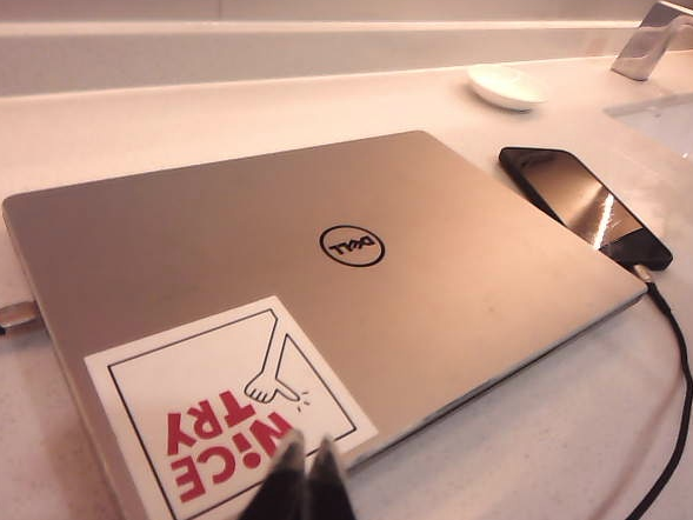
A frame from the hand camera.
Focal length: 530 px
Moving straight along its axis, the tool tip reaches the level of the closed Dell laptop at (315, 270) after 0.189 m.
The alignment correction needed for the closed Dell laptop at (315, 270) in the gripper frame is 0.018 m left and 0.076 m down.
